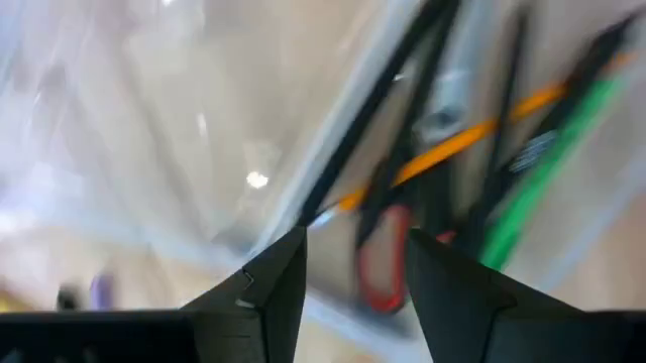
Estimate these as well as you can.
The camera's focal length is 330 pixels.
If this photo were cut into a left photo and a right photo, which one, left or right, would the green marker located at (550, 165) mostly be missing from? Left.
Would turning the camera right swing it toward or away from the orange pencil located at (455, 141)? Toward.
